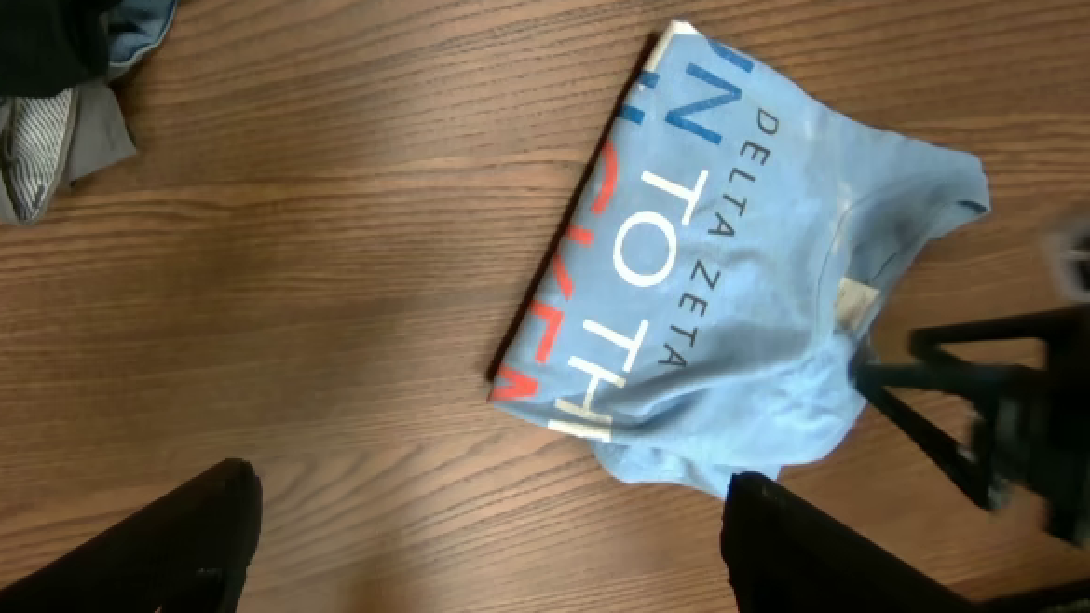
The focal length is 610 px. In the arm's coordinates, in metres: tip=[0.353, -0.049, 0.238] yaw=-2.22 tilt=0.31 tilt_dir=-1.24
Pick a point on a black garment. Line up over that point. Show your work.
Black garment: pixel (2, 4)
Spot straight below the gripper: (415, 251)
Gap right in the picture ≈ -0.124 m
Gap up in the picture ≈ 0.094 m
Picture right, in the arm's axes = (cos(yaw), sin(yaw)) = (cos(-2.22), sin(-2.22)) = (-0.605, -0.797)
Picture up, in the arm's axes = (-sin(yaw), cos(yaw)) = (0.797, -0.605)
Move = gap right × picture right + gap up × picture up = -0.124 × (-0.605, -0.797) + 0.094 × (0.797, -0.605) = (0.150, 0.042) m
New position = tip + move = (0.353, -0.049) + (0.150, 0.042) = (0.503, -0.007) m
Length of the move = √(0.150² + 0.042²) = 0.156 m
Lined up already (within 0.02 m)? 0.156 ≥ 0.02, so no
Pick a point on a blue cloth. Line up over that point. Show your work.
Blue cloth: pixel (761, 213)
Spot straight below the gripper: (415, 251)
Gap right in the picture ≈ 0.197 m
Gap up in the picture ≈ 0.022 m
Picture right, in the arm's axes = (cos(yaw), sin(yaw)) = (cos(-2.22), sin(-2.22)) = (-0.605, -0.797)
Picture up, in the arm's axes = (-sin(yaw), cos(yaw)) = (0.797, -0.605)
Move = gap right × picture right + gap up × picture up = 0.197 × (-0.605, -0.797) + 0.022 × (0.797, -0.605) = (-0.102, -0.170) m
New position = tip + move = (0.353, -0.049) + (-0.102, -0.170) = (0.251, -0.219) m
Length of the move = √((-0.102)² + (-0.170)²) = 0.198 m
Lined up already (within 0.02 m)? 0.198 ≥ 0.02, so no
